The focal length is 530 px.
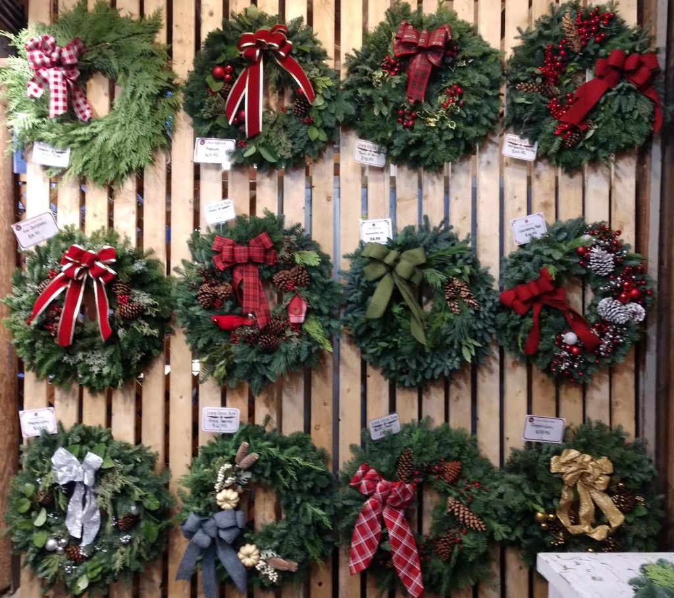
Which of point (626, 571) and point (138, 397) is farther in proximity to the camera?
point (138, 397)

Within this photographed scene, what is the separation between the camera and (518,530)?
226 cm

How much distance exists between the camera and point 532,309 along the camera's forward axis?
91.1 inches

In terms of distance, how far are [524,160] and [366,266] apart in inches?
36.4

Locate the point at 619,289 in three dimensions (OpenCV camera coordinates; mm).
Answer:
(1244, -41, 2314)

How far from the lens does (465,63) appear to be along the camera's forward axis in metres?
2.36

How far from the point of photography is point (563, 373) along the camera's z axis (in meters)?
2.34

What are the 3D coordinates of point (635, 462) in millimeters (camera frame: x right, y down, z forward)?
(1303, 715, 2295)

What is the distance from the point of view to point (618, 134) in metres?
2.34

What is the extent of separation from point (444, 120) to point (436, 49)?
312 millimetres

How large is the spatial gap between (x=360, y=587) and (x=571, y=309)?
61.9 inches

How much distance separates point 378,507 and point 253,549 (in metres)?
0.55

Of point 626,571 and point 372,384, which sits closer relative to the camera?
point 626,571

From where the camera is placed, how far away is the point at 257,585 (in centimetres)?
222

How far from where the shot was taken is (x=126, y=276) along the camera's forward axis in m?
2.32

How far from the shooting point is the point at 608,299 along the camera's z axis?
2.31 meters

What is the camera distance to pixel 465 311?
2.29m

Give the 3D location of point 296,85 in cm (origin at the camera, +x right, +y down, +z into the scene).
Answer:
(-19, -98, 240)

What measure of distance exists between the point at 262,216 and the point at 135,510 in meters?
1.41

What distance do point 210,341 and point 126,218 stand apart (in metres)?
0.72

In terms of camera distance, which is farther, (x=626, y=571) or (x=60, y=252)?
(x=60, y=252)
